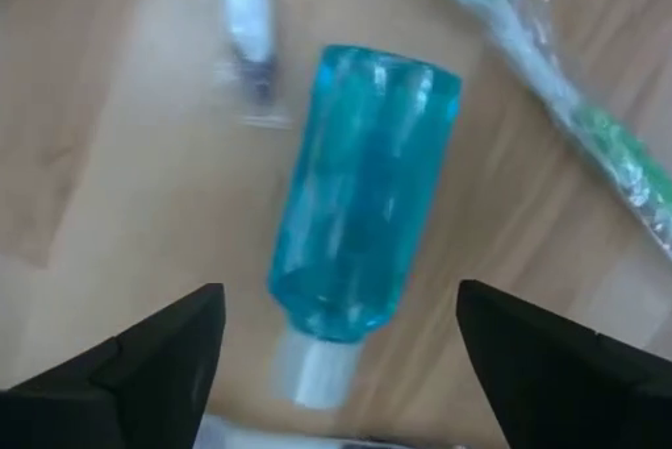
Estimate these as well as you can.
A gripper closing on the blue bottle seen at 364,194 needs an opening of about 3.4 centimetres.
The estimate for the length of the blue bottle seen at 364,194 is 9.3 centimetres.
